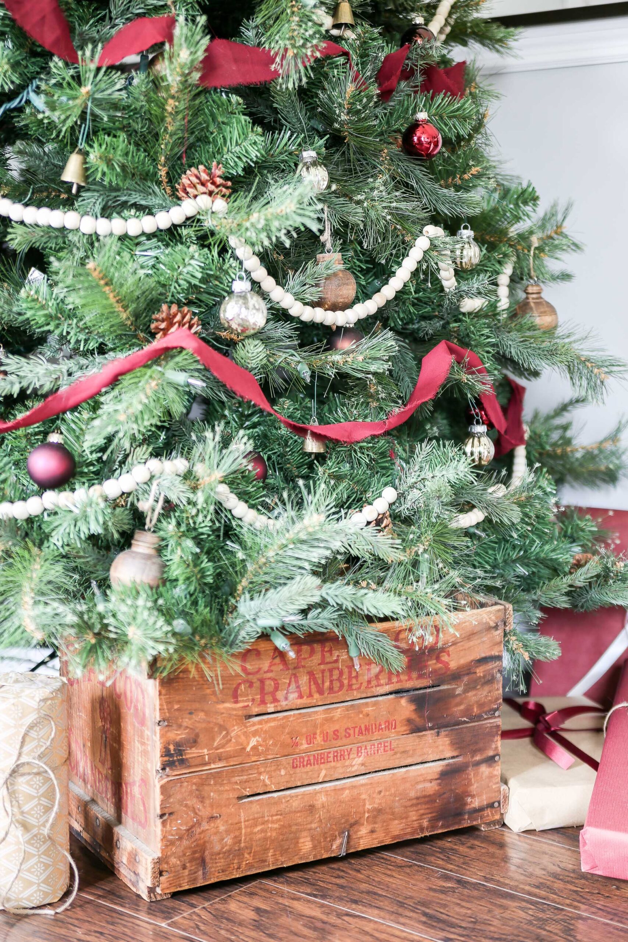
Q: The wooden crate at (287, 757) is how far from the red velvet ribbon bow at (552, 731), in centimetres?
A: approximately 55.5 cm
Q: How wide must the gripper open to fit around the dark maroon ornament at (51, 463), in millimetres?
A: approximately 62 mm
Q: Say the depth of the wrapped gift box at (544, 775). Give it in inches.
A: approximately 78.0 in
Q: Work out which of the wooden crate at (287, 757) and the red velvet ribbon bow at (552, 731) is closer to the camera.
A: the wooden crate
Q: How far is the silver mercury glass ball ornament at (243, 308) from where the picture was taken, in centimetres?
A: approximately 170.8 cm
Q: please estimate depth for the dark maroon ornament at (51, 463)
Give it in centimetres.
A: approximately 168.8 cm
